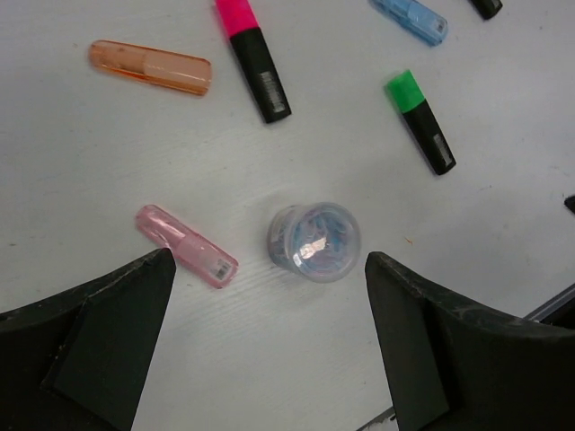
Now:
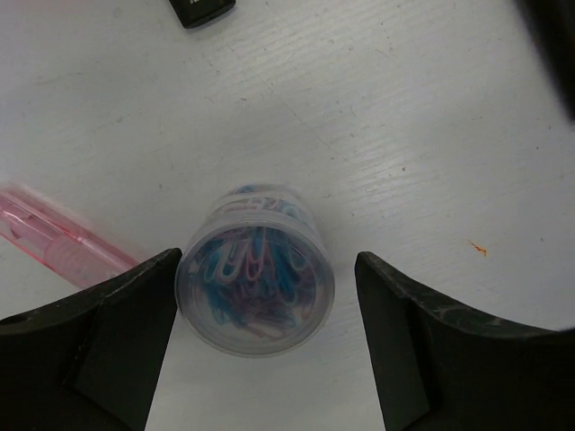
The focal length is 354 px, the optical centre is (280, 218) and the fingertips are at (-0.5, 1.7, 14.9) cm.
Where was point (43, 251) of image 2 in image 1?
[176, 244]
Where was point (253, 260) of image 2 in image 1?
[320, 229]
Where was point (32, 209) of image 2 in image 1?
[170, 218]
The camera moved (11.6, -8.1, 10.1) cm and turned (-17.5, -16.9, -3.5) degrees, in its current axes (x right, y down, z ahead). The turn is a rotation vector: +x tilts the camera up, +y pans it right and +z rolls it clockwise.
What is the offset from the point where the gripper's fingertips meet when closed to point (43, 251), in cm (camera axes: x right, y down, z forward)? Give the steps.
Same point in image 1: (176, 244)
Lens distortion: small
Without the rotation = (176, 244) rotated by (17.5, 16.9, 3.5) degrees = (285, 132)
Parallax in x = 285 - 43 = 242 px
Pixels from centre = 285 - 280 = 5 px
Depth = (focal length * move right - pixels from centre * move ahead) / parallax = (354 * 11.6 - 5 * 10.1) / 242 = (4106.4 - 50.5) / 242 = 4055.9 / 242 = 16.8 cm
Right of the camera ≈ -11.4 cm
Down from the camera ≈ 1.6 cm
From the fingertips = (right, down, depth) - fingertips = (-11.4, 1.6, 16.8) - (-0.5, 1.7, 14.9) = (-10.9, -0.1, 1.9) cm
Would closing now pinch that exact spot? no
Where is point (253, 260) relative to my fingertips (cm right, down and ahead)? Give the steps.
Same point in image 1: (320, 229)
Lens distortion: small
Without the rotation = (320, 229) rotated by (17.5, 16.9, 3.5) degrees = (440, 120)
Parallax in x = 440 - 253 = 187 px
Pixels from centre = 440 - 280 = 160 px
Depth = (focal length * move right - pixels from centre * move ahead) / parallax = (354 * 11.6 - 160 * 10.1) / 187 = (4106.4 - 1616) / 187 = 2490.4 / 187 = 13.3 cm
Right of the camera = (x - centre x) * depth / focal length = (253 - 280) * 13.3 / 354 = -1.0 cm
Down from the camera = (y - centre y) * depth / focal length = (260 - 218) * 13.3 / 354 = 1.6 cm
From the fingertips = (right, down, depth) - fingertips = (-1.0, 1.6, 13.3) - (-0.5, 1.7, 14.9) = (-0.5, -0.1, -1.6) cm
Would closing now pinch that exact spot? maybe
